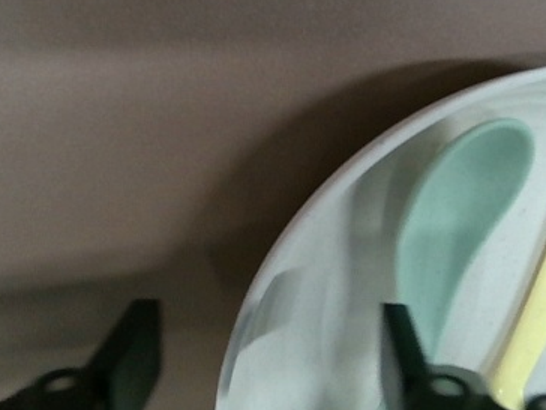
Where in the image can you see a spoon?
467,209
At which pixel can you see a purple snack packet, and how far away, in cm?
No purple snack packet in view, so I can't say.
